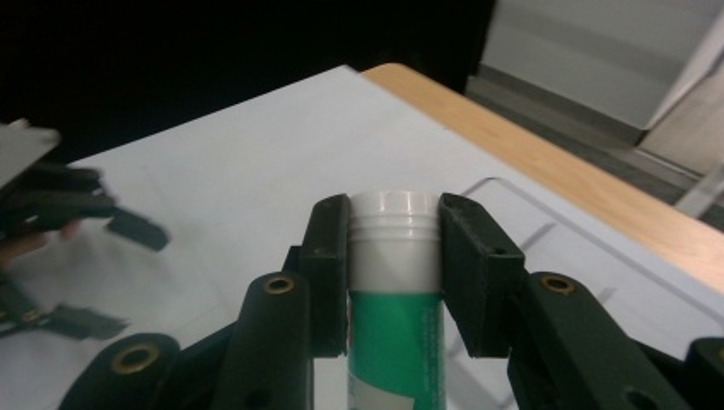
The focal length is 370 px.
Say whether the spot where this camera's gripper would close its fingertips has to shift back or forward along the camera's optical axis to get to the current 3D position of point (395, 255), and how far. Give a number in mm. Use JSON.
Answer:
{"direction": "back", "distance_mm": 20}

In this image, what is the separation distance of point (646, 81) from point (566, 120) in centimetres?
30.0

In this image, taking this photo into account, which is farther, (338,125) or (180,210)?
(338,125)

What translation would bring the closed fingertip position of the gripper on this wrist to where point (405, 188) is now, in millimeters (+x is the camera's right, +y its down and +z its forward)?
(35, -25, 249)

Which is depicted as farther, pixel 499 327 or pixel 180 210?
pixel 180 210

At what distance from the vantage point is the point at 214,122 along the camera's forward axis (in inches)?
17.08

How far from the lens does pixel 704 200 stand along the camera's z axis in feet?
3.943

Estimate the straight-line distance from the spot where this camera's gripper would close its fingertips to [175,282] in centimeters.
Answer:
23.7

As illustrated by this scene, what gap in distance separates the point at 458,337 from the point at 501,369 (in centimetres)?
3.3

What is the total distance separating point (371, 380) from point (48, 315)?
20.1cm

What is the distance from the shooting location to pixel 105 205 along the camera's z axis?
0.800ft

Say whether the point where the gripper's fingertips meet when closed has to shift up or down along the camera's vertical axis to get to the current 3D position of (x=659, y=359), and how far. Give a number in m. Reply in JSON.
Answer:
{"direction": "down", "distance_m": 0.019}

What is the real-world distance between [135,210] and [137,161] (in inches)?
2.91

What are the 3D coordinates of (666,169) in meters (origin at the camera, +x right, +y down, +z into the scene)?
(1.137, -0.133, 1.364)

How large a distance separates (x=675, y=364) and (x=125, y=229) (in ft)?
0.965

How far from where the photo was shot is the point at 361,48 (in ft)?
4.119

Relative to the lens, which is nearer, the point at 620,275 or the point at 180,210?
the point at 620,275

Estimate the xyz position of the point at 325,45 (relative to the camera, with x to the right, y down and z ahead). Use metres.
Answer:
(-0.103, -0.470, 1.081)

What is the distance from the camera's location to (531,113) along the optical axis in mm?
1609

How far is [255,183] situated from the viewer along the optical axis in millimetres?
364

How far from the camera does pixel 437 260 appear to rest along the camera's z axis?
95mm

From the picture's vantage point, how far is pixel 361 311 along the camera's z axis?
0.298 ft

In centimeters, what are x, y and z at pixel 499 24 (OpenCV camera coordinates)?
(62.4, -81.3, 165.2)

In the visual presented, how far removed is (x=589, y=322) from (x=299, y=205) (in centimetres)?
29.9

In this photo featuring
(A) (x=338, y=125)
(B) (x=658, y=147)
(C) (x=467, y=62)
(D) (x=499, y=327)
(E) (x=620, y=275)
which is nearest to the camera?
(D) (x=499, y=327)

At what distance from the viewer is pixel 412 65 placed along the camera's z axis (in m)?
1.458

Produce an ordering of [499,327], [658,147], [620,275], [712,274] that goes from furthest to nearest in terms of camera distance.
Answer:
[658,147], [712,274], [620,275], [499,327]
